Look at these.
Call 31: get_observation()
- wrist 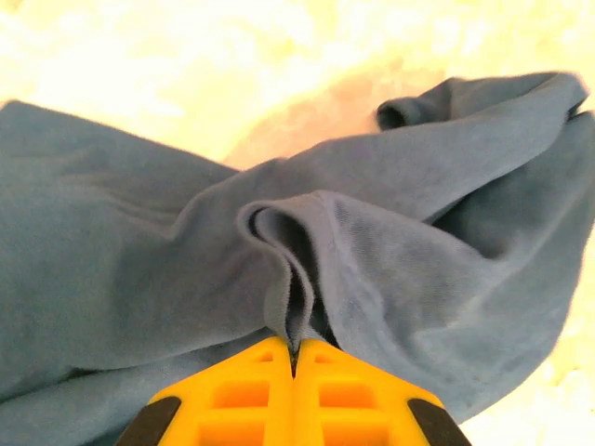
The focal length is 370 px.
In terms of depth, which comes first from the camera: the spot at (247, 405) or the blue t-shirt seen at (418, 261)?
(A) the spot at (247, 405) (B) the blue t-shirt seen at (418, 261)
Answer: A
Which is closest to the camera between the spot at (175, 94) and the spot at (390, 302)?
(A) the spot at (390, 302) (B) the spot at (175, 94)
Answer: A
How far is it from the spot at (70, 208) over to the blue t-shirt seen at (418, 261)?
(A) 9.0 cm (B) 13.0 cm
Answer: B
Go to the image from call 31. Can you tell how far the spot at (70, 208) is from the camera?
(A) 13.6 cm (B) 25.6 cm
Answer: A
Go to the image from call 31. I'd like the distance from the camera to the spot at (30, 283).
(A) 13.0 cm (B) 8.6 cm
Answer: A
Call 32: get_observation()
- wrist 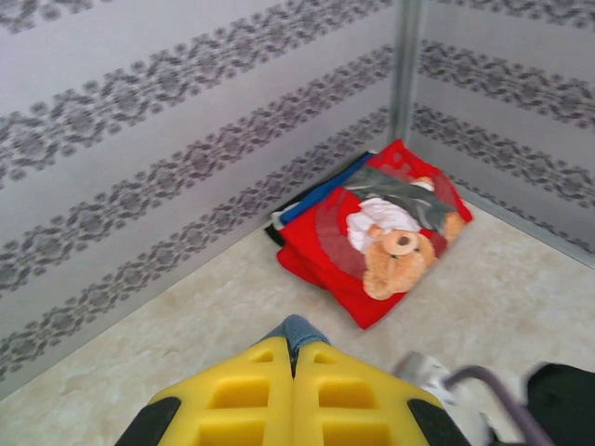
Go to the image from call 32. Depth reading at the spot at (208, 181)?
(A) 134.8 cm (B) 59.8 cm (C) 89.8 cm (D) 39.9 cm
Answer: B
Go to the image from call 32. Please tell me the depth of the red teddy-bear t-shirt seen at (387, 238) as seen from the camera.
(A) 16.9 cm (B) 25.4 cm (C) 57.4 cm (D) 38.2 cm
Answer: C
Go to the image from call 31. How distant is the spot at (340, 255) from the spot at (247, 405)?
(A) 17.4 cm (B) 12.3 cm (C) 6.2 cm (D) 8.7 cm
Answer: C
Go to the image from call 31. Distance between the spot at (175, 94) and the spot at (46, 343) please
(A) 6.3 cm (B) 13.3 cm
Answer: B
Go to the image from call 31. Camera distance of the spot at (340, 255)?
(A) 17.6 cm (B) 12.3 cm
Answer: B
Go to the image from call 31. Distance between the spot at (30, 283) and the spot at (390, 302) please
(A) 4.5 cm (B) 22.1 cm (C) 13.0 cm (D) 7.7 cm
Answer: C
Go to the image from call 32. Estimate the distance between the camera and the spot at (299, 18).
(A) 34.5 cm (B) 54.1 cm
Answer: B
